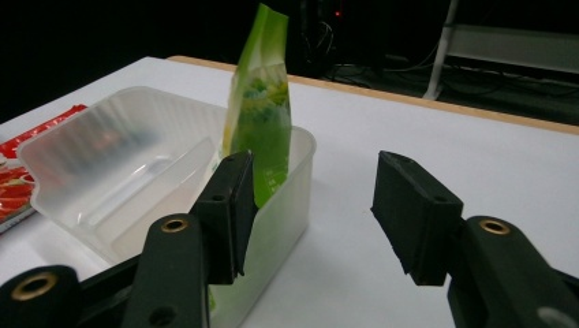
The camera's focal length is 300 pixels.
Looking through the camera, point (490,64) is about 1.72m away.
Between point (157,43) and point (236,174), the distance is 1.45m.
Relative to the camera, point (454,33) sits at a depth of 1.40m.
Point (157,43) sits 1.31m from the camera.
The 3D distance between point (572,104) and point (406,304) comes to 1.85m.
